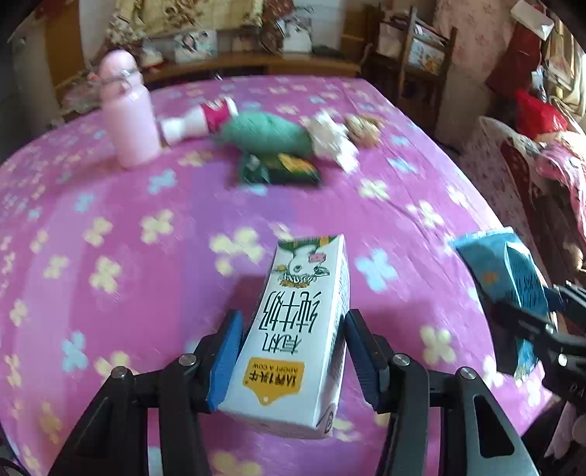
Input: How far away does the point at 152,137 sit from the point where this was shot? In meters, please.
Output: about 0.268 meters
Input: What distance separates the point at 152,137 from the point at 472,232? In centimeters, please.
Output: about 43.8 centimeters
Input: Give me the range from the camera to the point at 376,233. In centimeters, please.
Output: about 21.6 centimeters
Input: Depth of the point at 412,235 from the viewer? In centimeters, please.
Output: about 21.9 centimeters
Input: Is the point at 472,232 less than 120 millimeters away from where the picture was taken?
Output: nope
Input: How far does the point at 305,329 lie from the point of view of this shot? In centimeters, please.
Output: about 9.2 centimeters
